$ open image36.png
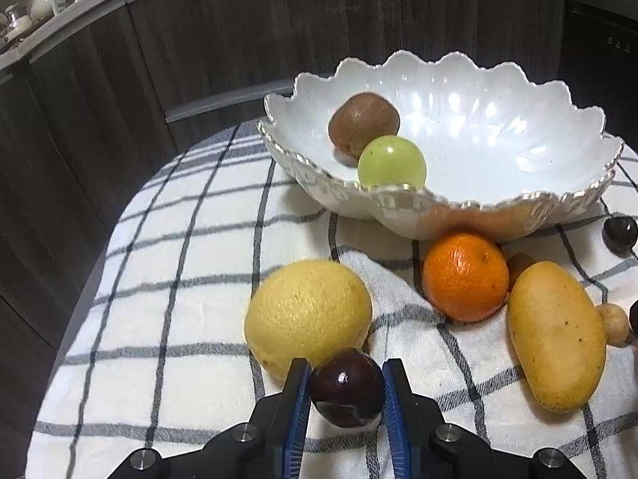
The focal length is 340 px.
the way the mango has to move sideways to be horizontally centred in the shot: left.
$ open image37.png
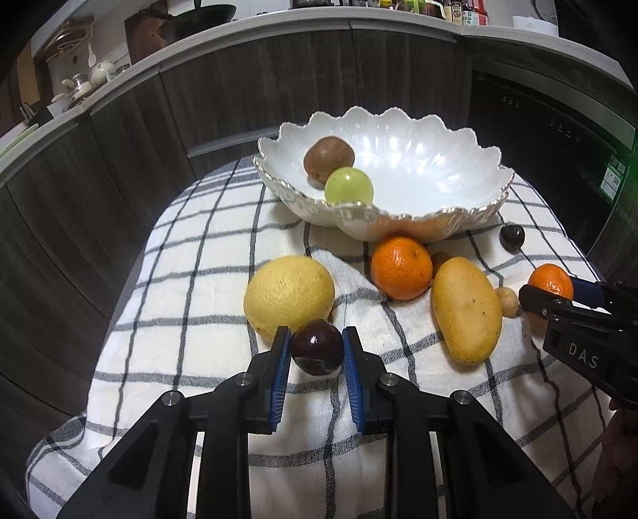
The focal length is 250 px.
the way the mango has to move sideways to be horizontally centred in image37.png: left.
